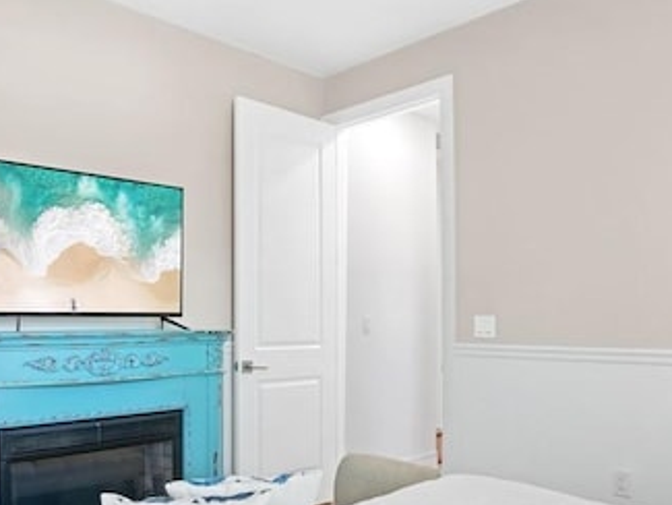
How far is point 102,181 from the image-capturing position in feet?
10.1

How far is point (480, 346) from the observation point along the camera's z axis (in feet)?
11.4

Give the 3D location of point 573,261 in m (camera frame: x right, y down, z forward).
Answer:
(1.10, 0.06, 3.23)

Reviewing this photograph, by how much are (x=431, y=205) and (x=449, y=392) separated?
89.1 inches

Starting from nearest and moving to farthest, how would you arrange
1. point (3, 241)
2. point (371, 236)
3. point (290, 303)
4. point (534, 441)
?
1. point (3, 241)
2. point (534, 441)
3. point (290, 303)
4. point (371, 236)

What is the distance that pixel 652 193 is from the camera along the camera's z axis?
9.94 ft

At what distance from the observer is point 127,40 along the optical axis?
3418mm

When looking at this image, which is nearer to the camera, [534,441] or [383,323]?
[534,441]

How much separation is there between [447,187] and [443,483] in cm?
190

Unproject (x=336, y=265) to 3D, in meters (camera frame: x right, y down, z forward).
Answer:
(-0.01, 0.09, 4.22)

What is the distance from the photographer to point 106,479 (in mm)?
2892

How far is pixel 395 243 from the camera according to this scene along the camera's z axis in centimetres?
515

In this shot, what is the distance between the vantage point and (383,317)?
499 cm

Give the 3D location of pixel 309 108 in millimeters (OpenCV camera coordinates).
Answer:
(-188, -906, 4372)

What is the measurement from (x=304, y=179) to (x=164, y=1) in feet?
4.13

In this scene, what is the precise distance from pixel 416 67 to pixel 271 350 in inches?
71.0

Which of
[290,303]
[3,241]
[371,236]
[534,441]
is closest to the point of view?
[3,241]

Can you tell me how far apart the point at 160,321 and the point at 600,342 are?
2.12 m

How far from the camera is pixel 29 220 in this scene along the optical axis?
2813 millimetres

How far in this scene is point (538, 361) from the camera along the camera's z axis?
3.26 meters

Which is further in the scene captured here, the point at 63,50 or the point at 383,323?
the point at 383,323

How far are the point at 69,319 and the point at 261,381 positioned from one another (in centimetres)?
117

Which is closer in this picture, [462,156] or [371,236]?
[462,156]
